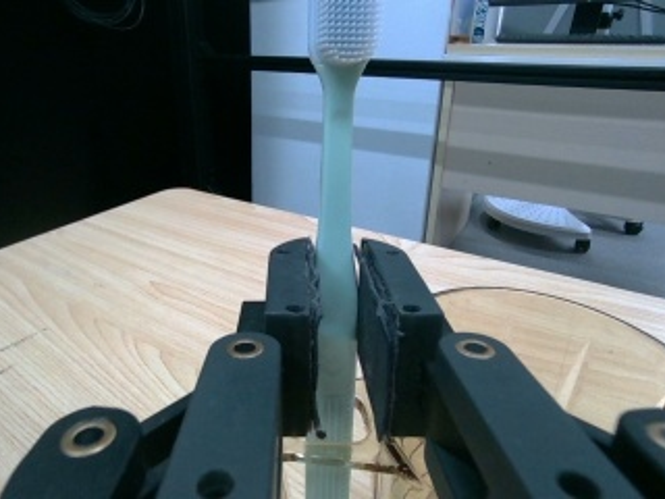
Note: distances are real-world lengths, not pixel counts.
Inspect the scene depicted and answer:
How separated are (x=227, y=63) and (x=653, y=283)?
1645mm

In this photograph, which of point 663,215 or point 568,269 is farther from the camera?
point 568,269

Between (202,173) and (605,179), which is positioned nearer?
(605,179)

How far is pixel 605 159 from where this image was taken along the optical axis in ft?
4.218

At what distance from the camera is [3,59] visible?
3.622 ft

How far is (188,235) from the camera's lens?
0.421 m

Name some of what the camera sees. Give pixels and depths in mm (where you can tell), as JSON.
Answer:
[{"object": "clear glass cup", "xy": [584, 344]}, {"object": "pale toothbrush", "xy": [335, 156], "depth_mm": 99}]

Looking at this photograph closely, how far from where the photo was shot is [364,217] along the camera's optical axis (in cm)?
166.4

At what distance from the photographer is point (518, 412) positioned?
0.061 m

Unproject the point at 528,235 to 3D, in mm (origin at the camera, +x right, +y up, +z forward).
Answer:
(855, 59, 2048)

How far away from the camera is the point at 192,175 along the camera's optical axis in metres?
1.535

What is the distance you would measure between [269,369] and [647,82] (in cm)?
108.3

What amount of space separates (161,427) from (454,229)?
194.0 centimetres

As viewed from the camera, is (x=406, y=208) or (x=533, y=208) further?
(x=533, y=208)

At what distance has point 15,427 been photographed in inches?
8.17

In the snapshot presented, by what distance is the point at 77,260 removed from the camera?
0.365m

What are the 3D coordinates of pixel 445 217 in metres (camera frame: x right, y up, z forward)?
(0.420, 0.121, 1.729)

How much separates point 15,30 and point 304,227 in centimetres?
117.8
